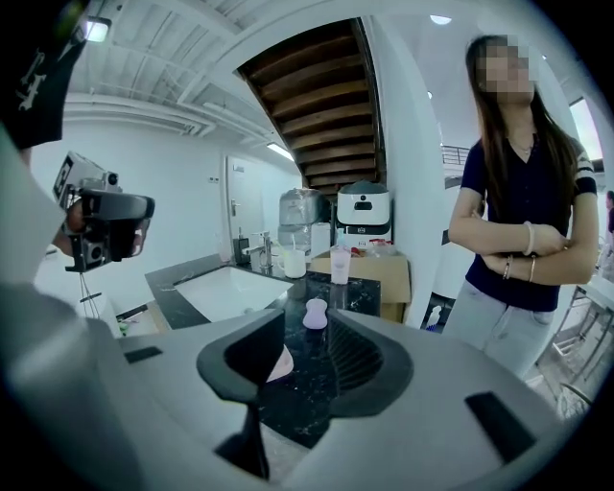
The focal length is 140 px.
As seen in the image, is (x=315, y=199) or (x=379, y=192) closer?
(x=379, y=192)

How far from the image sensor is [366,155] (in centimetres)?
191.1

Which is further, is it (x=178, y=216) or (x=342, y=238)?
(x=178, y=216)

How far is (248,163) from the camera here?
2901mm

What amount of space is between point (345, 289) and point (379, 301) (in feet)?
0.386

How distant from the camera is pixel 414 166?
25.45 inches

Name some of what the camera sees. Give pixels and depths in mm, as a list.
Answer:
- soap [316, 314]: 320 mm
- dish [280, 365]: 194 mm

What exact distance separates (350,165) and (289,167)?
9.264ft

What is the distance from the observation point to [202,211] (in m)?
2.136

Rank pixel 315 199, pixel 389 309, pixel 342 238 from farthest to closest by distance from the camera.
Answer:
1. pixel 315 199
2. pixel 389 309
3. pixel 342 238

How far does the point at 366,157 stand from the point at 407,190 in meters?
1.460

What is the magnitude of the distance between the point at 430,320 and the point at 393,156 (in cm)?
156.0

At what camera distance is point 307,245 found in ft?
5.419

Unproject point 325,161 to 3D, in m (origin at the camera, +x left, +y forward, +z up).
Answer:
(-0.336, 2.233, 1.340)

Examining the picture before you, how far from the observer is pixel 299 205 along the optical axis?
5.451ft

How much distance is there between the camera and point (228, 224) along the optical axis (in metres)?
2.616

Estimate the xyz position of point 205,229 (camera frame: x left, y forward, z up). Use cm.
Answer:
(173.1, 221.3, 20.2)

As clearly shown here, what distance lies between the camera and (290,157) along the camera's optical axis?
3.356 metres
